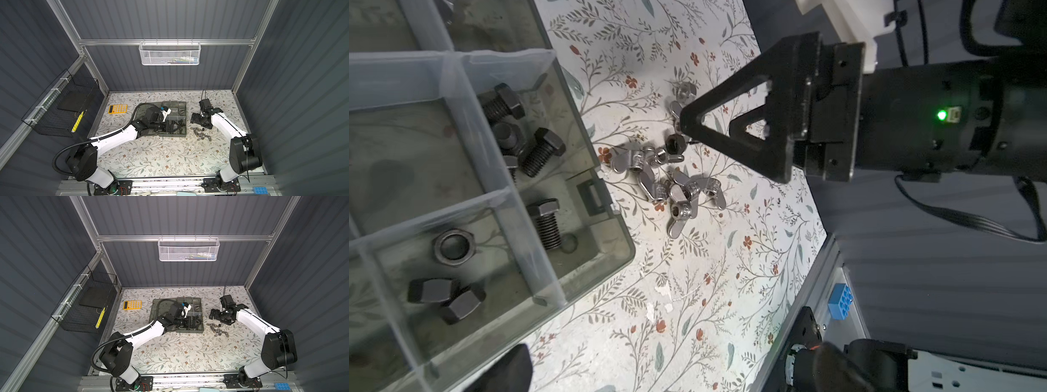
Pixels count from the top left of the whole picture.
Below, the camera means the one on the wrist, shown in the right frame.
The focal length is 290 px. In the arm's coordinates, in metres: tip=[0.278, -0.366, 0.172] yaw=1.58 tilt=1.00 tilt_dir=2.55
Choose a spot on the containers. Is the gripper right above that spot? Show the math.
Containers: pixel (375, 62)
Going straight down, the gripper lands at: (527, 325)
Error right in the image ≈ -0.099 m
Error up in the image ≈ 0.118 m
Image right, in the arm's axes = (cos(yaw), sin(yaw)) = (cos(1.58), sin(1.58)) = (-0.009, 1.000)
Image up, in the arm's axes = (-sin(yaw), cos(yaw)) = (-1.000, -0.009)
Move = error right × image right + error up × image up = -0.099 × (-0.009, 1.000) + 0.118 × (-1.000, -0.009) = (-0.117, -0.100) m
New position = tip + move = (0.278, -0.366) + (-0.117, -0.100) = (0.161, -0.466) m
Length of the move = √((-0.117)² + (-0.100)²) = 0.154 m
Lined up (within 0.02 m)? 0.154 ≥ 0.02, so no
